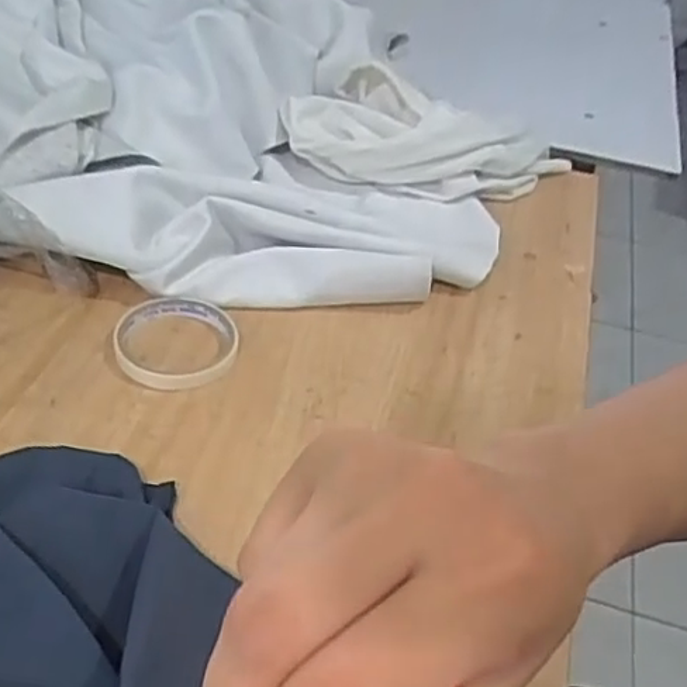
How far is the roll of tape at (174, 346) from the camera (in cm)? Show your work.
Opposite edges: (112, 344), (239, 344)
True size ≈ 9.0 cm
Apparent size = 239 - 112 = 127 px
Focal length ≈ 830 px
Depth = focal length * true size / apparent size = 830 * 9.0 / 127 = 58.8 cm
